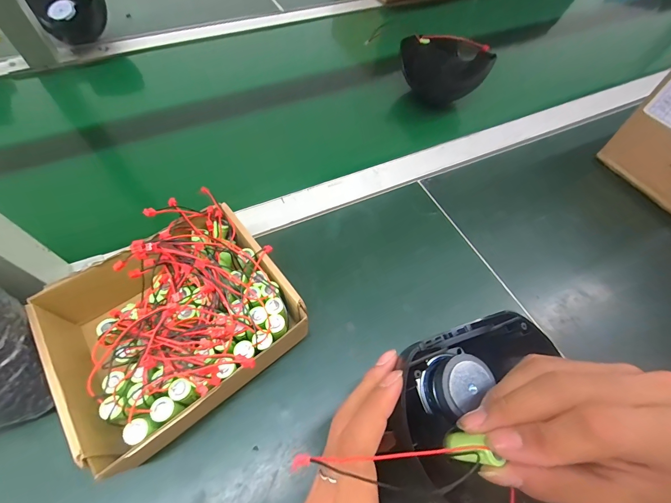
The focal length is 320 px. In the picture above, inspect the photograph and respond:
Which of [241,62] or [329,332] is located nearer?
[329,332]

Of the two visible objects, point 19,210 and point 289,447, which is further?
point 19,210

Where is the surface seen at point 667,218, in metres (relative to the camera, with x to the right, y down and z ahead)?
(0.390, -0.038, 0.377)

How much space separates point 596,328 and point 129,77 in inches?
31.98

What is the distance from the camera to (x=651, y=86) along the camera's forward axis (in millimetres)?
365

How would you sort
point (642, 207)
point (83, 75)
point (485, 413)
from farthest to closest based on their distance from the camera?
point (83, 75), point (642, 207), point (485, 413)

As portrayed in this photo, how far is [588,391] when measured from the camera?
157mm

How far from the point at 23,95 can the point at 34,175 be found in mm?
144

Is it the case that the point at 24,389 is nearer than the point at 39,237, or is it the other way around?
the point at 24,389

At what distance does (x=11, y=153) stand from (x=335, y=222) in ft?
2.127

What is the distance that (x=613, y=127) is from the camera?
41.0 centimetres

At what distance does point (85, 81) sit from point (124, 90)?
63mm

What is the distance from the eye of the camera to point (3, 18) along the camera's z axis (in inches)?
17.56

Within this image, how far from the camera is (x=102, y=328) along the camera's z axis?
0.230 metres

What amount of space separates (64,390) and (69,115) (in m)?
0.573

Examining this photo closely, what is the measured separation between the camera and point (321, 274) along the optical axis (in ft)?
1.020

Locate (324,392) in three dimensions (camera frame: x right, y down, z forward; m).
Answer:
(-0.009, 0.116, 0.265)

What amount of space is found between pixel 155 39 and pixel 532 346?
0.757 m

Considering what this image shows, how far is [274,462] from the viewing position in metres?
0.235

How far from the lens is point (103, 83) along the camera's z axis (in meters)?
0.582

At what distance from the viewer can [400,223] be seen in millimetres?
346

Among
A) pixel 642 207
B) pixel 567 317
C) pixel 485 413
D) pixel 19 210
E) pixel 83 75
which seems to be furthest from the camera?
pixel 19 210

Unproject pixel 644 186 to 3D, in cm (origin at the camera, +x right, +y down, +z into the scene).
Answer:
(37.0, -7.8, 38.5)
